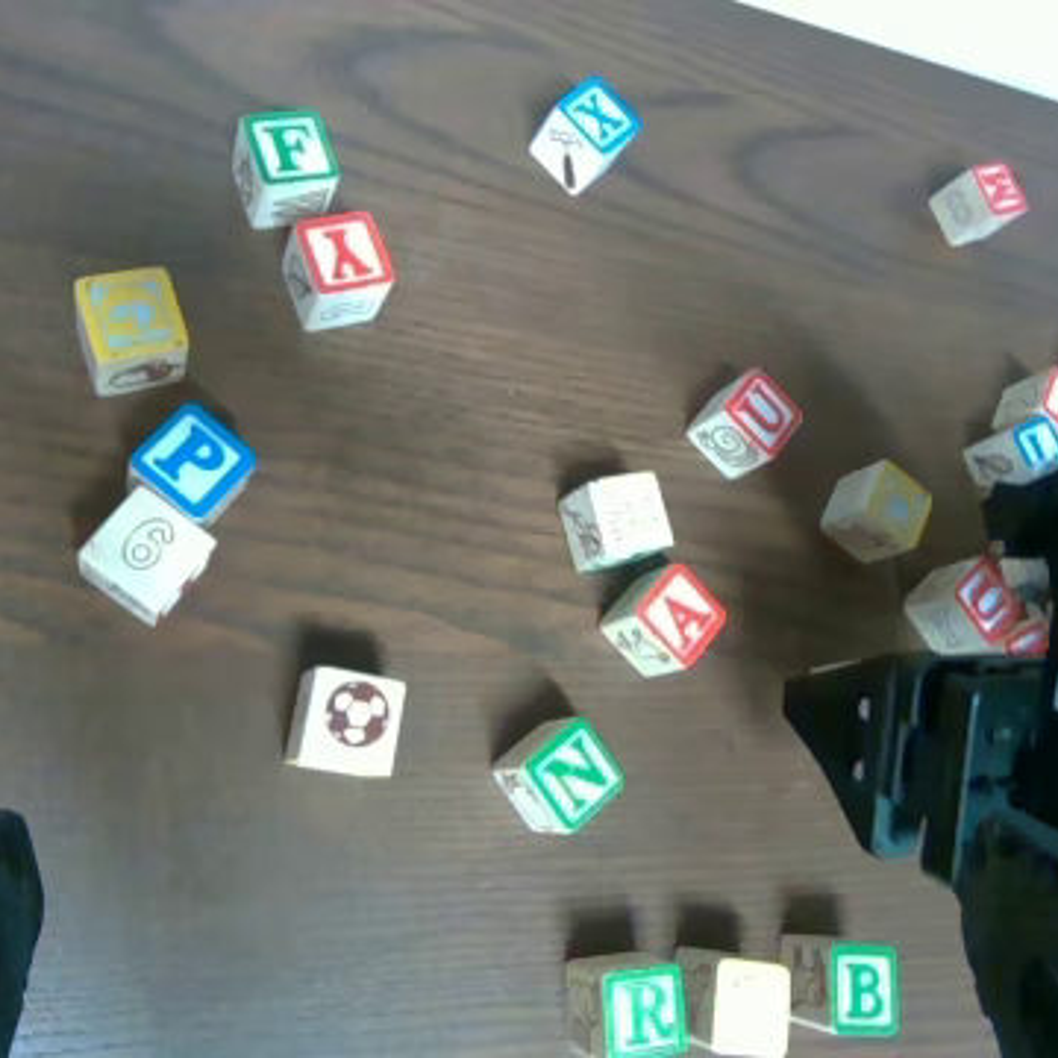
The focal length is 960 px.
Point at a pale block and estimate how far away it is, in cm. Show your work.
Pixel: (351, 703)
Edges: (295, 713), (397, 730)
Size in the image = √((397 - 295)² + (730 - 713)²) = 103 px
Actual size ≈ 3.3 cm
Distance from the camera = focal length × actual size / size in the image = 960 × 3.3 / 103 = 30.8 cm
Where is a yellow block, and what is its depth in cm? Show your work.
Pixel: (127, 310)
Edges: (82, 323), (178, 308)
Size in the image = √((178 - 82)² + (323 - 308)²) = 97 px
Actual size ≈ 3.0 cm
Distance from the camera = focal length × actual size / size in the image = 960 × 3.0 / 97 = 29.7 cm
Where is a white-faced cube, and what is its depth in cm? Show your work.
Pixel: (148, 548)
Edges: (112, 596), (179, 514)
Size in the image = √((179 - 112)² + (596 - 514)²) = 106 px
Actual size ≈ 3.2 cm
Distance from the camera = focal length × actual size / size in the image = 960 × 3.2 / 106 = 29.0 cm
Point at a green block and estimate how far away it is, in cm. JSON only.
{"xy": [868, 997], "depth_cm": 34.5}
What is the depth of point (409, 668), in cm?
34.6
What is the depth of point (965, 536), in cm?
46.4
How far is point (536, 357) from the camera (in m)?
0.401
